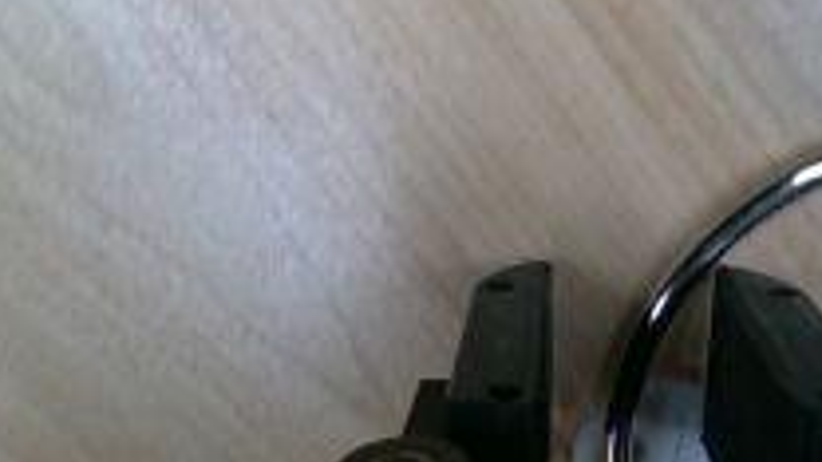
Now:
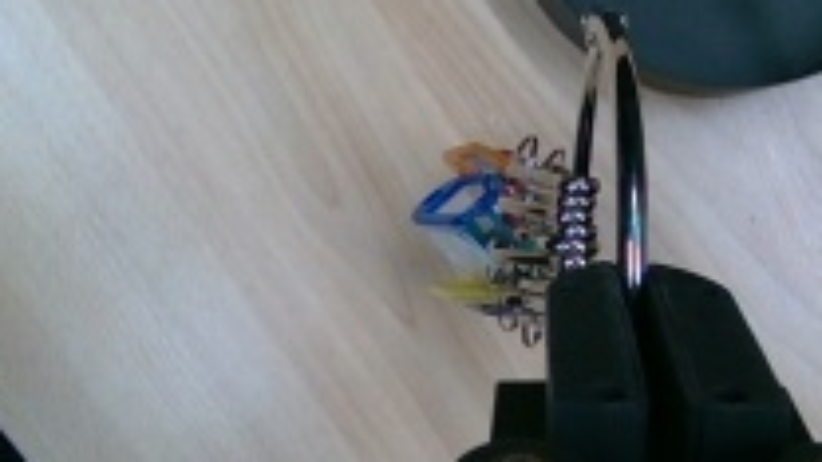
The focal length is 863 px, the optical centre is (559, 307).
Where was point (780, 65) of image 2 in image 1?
out of view
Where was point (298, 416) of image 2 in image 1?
out of view
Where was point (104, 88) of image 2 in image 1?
out of view
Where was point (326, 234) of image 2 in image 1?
[102, 214]
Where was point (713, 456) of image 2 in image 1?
on the gripper
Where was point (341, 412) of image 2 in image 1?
out of view
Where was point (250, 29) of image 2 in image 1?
out of view
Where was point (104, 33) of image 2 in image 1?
out of view
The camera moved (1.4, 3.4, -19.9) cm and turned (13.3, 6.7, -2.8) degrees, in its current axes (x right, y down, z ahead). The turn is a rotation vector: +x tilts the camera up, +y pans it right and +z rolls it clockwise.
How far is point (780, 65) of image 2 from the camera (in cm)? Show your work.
Match in image 1: out of view, so can't triangulate
Depth by eye ~ 30.7 cm
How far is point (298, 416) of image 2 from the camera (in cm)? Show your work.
Match in image 1: out of view, so can't triangulate
Depth by eye ~ 30.2 cm
